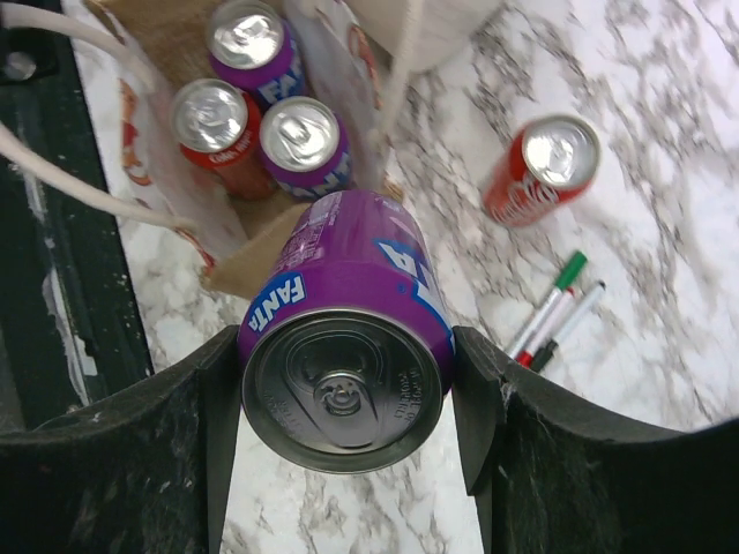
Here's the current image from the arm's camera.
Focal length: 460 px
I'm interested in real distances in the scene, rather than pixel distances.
The segment joining the spot at pixel (568, 530) and the spot at pixel (337, 222) has a length of 0.110 m.
Judging by eye, the spot at pixel (46, 157) is 0.437 m from the camera.
From the lens, the spot at pixel (56, 185) is about 0.219 m away.
The camera is separated from the spot at pixel (431, 404) by 0.126 m.
